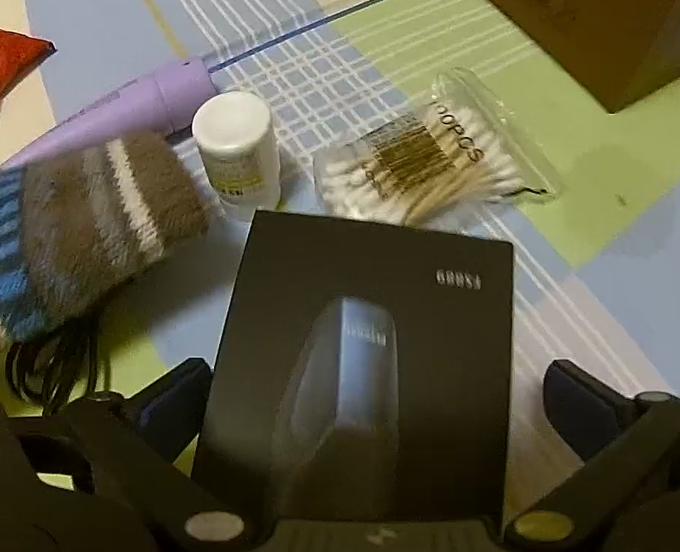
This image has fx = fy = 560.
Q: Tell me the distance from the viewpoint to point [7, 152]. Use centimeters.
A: Estimated at 22.7 cm.
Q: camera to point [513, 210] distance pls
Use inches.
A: 8.4 in or so.
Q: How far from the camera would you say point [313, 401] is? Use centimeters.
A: About 12.4 cm.
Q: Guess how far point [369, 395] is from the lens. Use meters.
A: 0.121 m, roughly.
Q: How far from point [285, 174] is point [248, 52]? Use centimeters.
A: That's roughly 7.5 cm.
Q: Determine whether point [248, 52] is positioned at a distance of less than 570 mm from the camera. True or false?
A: true
